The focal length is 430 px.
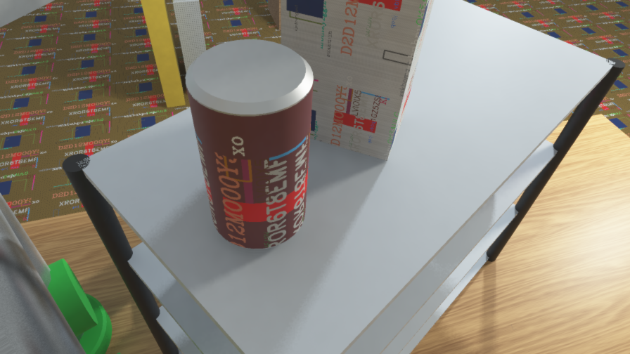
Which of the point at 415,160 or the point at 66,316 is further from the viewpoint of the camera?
the point at 66,316

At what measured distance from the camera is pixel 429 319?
2.231 ft

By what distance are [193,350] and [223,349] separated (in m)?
0.150

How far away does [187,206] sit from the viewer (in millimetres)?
312

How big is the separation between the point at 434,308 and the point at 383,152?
0.294m

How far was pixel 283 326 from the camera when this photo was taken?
25.4 centimetres

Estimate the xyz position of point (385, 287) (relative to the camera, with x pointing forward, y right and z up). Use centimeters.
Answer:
(27.6, 4.5, -7.1)

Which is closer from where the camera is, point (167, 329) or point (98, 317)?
point (167, 329)

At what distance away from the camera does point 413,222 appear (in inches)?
12.33

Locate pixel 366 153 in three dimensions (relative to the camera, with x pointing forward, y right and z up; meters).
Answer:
(0.357, 0.043, 0.020)

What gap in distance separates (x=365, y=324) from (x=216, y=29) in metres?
2.760

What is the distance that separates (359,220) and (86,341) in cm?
49.9

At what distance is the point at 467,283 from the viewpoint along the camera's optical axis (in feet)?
2.390

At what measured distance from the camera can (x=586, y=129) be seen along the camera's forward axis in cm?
104.7

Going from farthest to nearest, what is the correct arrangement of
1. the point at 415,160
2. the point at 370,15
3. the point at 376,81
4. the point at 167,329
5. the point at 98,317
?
the point at 98,317, the point at 167,329, the point at 415,160, the point at 376,81, the point at 370,15

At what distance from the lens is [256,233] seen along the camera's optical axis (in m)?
0.272

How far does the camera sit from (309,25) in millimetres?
295

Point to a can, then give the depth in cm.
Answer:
[253,138], 21.3 cm
